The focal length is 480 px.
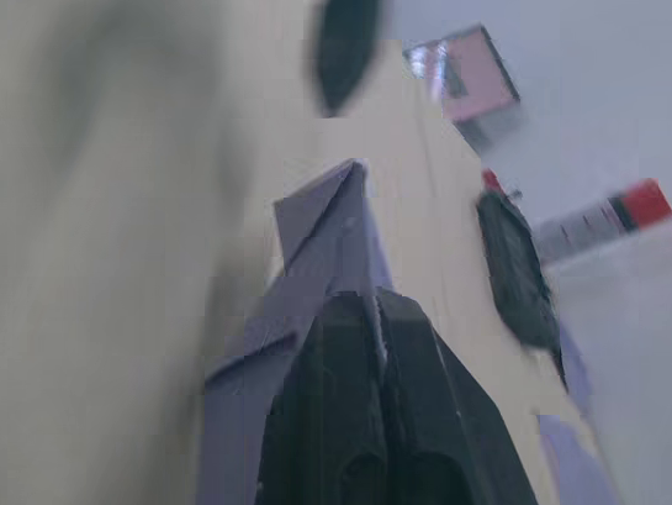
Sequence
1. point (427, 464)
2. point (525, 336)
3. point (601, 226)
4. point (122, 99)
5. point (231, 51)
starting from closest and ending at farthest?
point (427, 464) < point (122, 99) < point (231, 51) < point (525, 336) < point (601, 226)

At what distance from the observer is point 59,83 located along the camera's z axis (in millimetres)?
156

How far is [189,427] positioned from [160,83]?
5.35 inches

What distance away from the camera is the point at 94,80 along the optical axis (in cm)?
16.8

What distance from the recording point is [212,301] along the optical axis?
6.85 inches

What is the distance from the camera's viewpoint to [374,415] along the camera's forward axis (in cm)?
6.3

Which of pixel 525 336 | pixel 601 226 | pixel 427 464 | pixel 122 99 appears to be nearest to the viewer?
pixel 427 464

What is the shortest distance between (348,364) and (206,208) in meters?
0.14

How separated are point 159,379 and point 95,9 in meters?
0.14

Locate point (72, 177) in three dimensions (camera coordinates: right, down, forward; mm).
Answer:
(-82, -23, 148)

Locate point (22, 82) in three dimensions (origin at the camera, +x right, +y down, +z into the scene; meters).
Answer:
(-0.097, -0.053, 0.146)

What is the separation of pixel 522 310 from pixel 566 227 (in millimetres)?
255

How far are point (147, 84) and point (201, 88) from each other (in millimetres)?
31

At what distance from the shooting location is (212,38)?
0.780ft

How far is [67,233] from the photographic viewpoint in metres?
0.14

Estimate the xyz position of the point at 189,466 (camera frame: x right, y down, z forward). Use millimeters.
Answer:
(-43, 62, 138)

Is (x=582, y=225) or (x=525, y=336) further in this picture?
(x=582, y=225)

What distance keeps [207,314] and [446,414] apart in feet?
0.40

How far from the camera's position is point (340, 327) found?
73mm

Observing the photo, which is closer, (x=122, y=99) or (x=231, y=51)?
(x=122, y=99)

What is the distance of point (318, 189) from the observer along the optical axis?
0.15 meters

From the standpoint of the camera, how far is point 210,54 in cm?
23.1

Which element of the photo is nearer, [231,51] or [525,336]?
[231,51]
